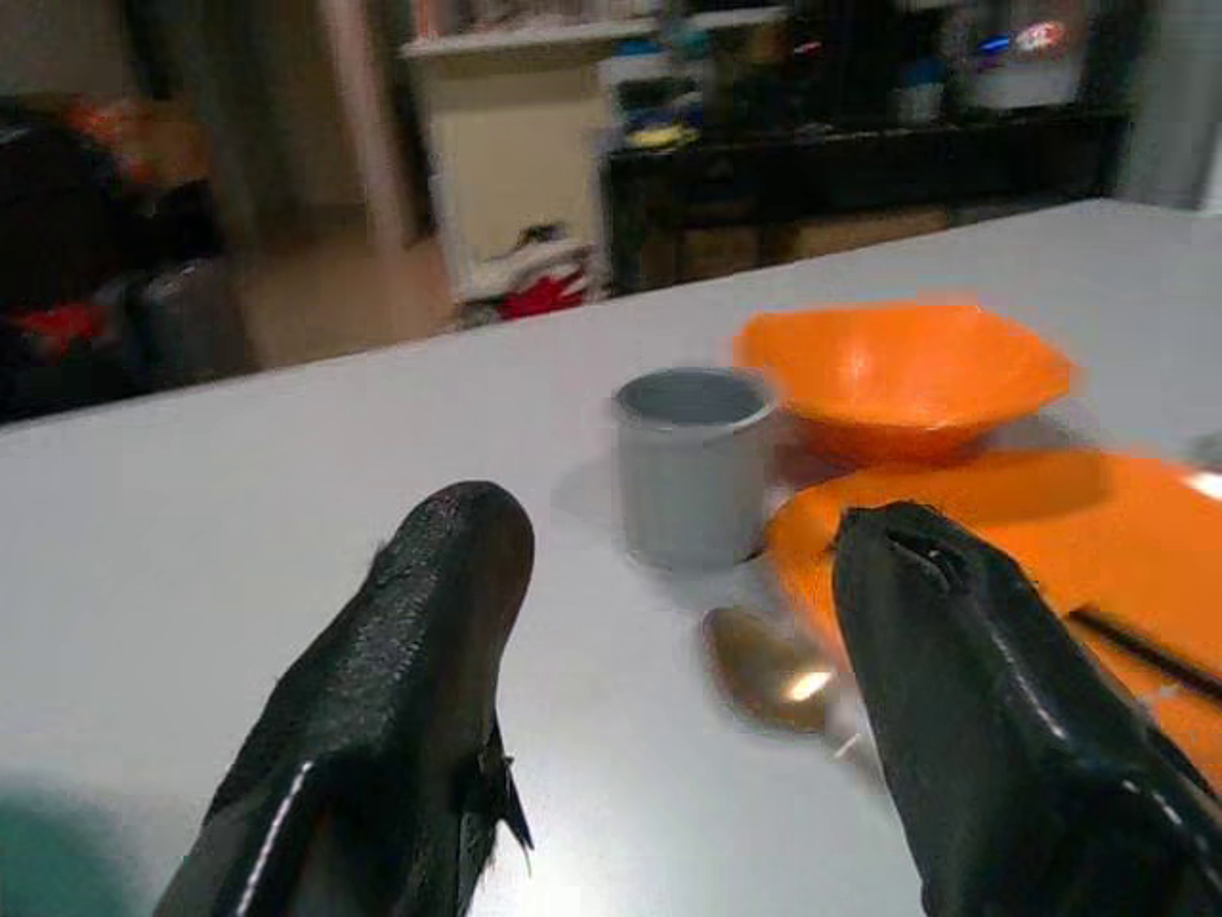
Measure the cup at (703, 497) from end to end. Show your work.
True size ≈ 10.7 cm
Endpoints: (695, 368), (708, 570)
Apparent size = sqrt((708 - 695)^2 + (570 - 368)^2) = 202 px
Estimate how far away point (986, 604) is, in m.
0.071
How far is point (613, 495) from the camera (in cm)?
45.5
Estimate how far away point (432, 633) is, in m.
0.068
